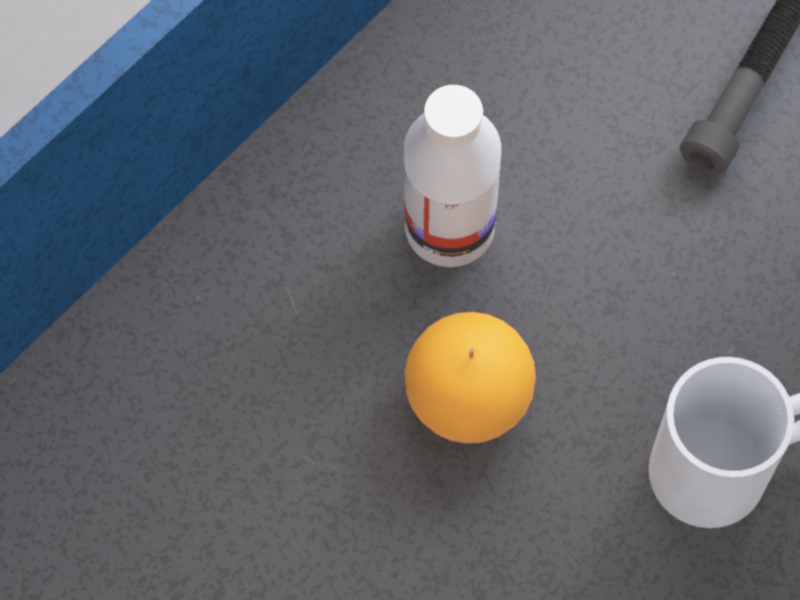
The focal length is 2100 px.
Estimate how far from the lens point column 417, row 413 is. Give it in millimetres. 1151 millimeters
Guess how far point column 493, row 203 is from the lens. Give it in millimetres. 1171 millimeters
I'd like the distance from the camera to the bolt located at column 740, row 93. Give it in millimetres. 1232 millimeters
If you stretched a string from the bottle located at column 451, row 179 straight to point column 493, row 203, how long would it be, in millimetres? 59 millimeters
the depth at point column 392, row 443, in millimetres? 1179 millimeters
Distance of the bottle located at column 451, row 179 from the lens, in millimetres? 1119 millimeters
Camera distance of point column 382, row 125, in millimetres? 1254 millimeters
